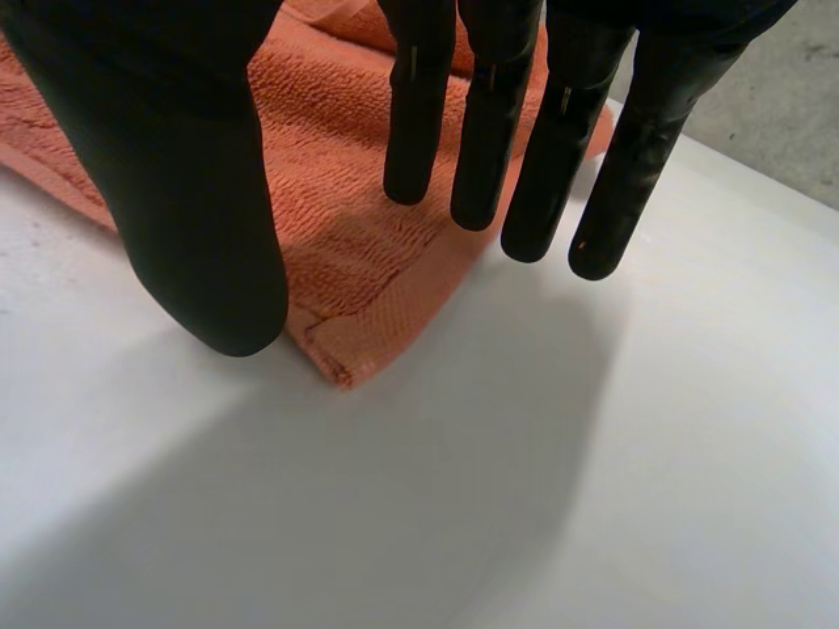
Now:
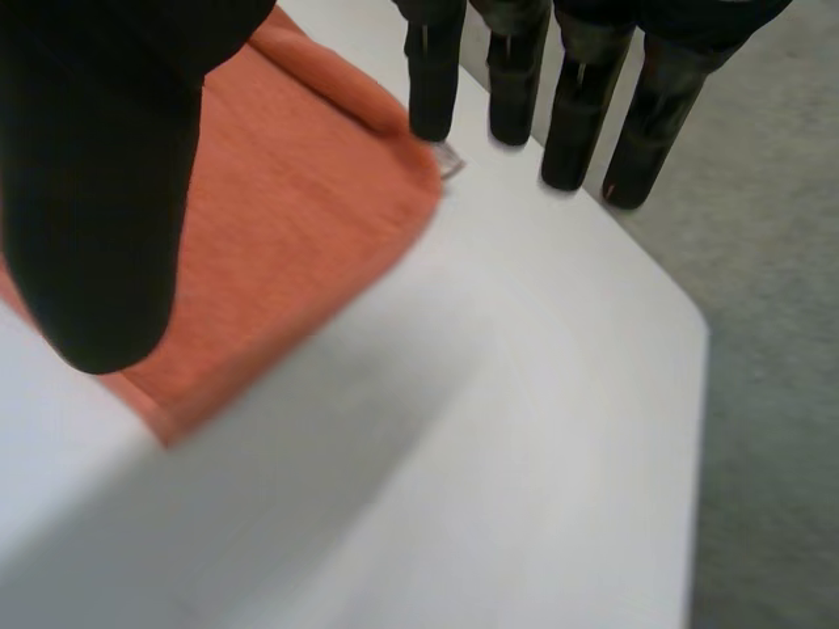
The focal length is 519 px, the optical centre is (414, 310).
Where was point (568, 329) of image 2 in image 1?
[835, 322]
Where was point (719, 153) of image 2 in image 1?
out of view
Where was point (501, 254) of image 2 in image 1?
[685, 237]
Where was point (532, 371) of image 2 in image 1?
[831, 392]
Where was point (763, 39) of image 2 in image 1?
out of view
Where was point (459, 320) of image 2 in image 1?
[679, 329]
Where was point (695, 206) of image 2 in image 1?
out of view
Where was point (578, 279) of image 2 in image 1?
[801, 256]
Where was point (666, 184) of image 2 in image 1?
out of view
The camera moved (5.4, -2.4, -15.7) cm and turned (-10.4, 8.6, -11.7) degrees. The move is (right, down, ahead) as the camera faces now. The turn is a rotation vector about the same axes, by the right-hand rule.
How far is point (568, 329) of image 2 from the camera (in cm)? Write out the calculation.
Match in image 1: (835, 322)
Lens distortion: small
With the camera's turn undone = (835, 322) rotated by (10.4, -8.6, 11.7) degrees = (718, 301)
Disparity in x = 718 − 568 = 150 px
Pixels from centre = 718 − 414 = 304 px
Depth = (focal length × move right − pixels from centre × move ahead) ÷ disparity = (519 × 5.4 − 304 × (-15.7)) ÷ 150 = (2802.6 − (-4772.8)) ÷ 150 = 7575.4 ÷ 150 = 50.5 cm
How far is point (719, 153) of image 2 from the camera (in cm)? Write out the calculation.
Match in image 1: out of view, so can't triangulate
Depth by eye ≈ 60.7 cm
